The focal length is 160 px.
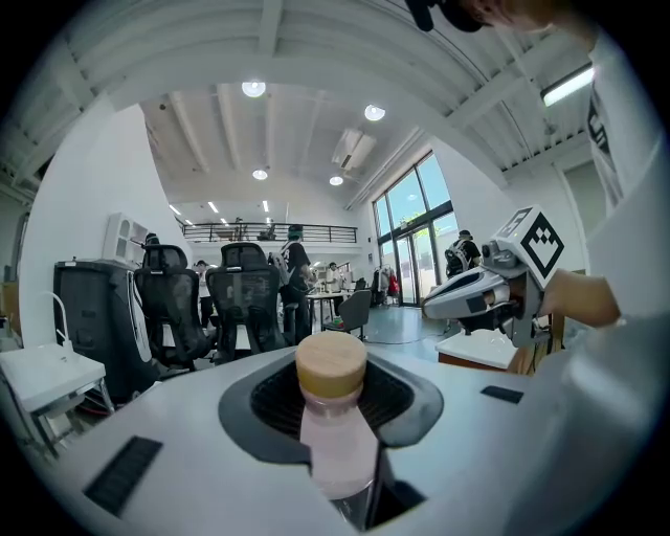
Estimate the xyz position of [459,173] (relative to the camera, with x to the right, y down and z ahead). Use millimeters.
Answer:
(2764, -2095, 2595)

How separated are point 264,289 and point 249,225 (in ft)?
18.84

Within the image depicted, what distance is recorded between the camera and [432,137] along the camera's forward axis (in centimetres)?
297.9

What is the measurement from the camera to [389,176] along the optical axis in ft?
15.48

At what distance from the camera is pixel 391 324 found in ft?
9.98

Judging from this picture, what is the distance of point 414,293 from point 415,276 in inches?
20.93

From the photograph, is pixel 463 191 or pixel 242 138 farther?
pixel 242 138

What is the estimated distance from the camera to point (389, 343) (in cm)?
204.8

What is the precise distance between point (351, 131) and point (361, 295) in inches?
187.46

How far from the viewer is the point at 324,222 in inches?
248.86

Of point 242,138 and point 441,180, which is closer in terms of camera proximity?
point 441,180

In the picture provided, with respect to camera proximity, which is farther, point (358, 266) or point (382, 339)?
point (358, 266)

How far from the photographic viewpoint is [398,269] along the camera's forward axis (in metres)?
5.19

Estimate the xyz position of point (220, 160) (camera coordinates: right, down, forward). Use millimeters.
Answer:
(-4397, -4239, 4685)

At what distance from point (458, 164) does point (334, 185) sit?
4.83 meters

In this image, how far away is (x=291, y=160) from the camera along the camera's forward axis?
5246 mm

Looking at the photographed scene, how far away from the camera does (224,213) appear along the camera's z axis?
533.1cm
